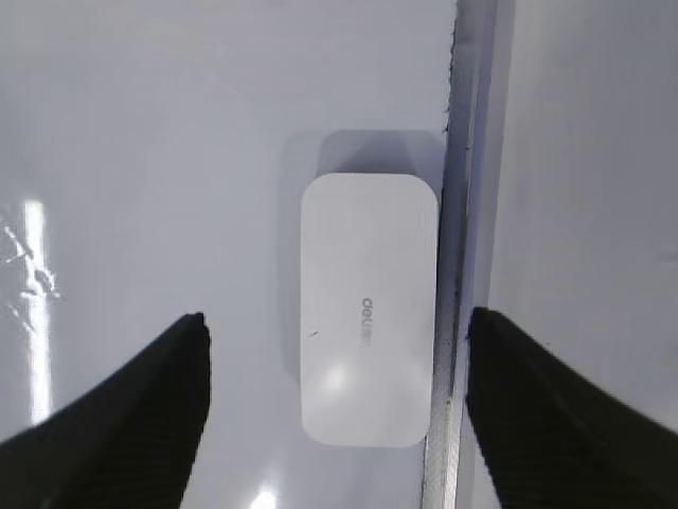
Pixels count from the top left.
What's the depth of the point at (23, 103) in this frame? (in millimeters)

Somewhere near 263 mm.

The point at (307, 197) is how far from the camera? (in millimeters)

Somewhere near 238 mm.

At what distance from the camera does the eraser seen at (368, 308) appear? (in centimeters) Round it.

25 cm, roughly.

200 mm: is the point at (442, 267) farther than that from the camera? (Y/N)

Y

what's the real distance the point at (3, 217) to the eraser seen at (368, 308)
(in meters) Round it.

It's about 0.20 m.

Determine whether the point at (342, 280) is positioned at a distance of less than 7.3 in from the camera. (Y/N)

N

